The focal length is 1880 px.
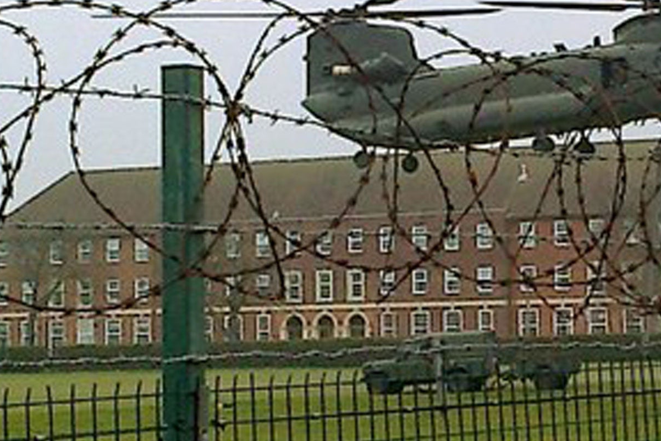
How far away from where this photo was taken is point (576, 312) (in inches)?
267

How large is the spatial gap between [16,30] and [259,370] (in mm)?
2196

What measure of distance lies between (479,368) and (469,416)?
73 cm

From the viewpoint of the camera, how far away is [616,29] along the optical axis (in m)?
7.00

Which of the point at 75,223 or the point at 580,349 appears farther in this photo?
the point at 580,349

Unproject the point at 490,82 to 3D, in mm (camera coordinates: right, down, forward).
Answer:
(498, -430, 5849)

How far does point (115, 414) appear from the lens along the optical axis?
15.9 feet

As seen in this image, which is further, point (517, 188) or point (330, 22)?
point (517, 188)

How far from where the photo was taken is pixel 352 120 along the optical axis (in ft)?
18.9

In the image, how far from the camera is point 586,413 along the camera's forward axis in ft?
23.0

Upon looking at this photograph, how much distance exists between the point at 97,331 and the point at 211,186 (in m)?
0.90

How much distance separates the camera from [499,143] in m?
5.97

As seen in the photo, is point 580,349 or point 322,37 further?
point 580,349

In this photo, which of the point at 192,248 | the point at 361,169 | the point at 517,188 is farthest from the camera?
the point at 517,188

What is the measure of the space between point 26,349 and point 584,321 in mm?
5515

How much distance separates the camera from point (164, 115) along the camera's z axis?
477cm

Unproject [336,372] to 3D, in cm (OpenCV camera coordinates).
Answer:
(2, 50, 616)

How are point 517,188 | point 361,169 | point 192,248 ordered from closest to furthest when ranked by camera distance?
point 192,248 → point 361,169 → point 517,188

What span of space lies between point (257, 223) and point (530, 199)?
2.36 m

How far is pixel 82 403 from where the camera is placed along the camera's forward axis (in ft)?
16.4

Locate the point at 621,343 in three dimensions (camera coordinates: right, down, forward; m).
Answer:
(1.25, 0.53, 8.04)

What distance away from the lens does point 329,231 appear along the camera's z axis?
4850 mm

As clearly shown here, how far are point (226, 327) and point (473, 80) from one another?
5.68 feet
